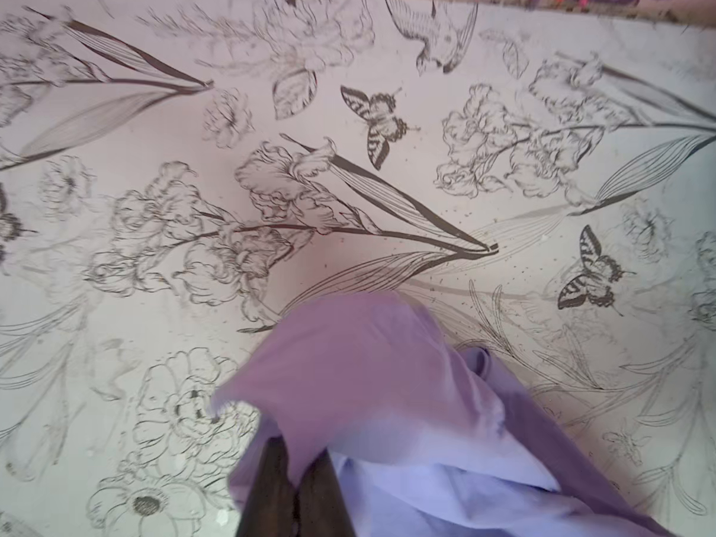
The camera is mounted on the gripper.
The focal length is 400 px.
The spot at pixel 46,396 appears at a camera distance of 32.9 centimetres.
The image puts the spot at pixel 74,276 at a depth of 34.6 centimetres.
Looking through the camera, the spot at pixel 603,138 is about 47.4 centimetres away.
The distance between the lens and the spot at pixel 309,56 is 42.4 centimetres.
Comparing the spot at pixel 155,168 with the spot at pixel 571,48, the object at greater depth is the spot at pixel 571,48.
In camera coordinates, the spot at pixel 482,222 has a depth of 43.4 centimetres.
